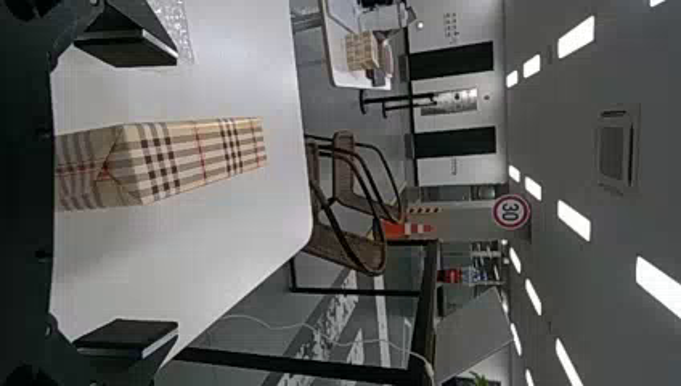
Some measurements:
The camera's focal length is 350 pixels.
Is the spot at pixel <490, 312> less than 6ft away from where the picture was taken? Yes or no? Answer: Yes
From the viewpoint of this shot, is the spot at pixel <546, 322> under 40ft away? Yes or no? Answer: Yes
depth check: the spot at pixel <649, 171> vs the spot at pixel <492, 36>, which is farther Answer: The spot at pixel <492, 36>, by depth.
depth from camera for the spot at pixel <632, 269>
I need it in feet. A rough figure will do. Answer: About 11ft from the camera.
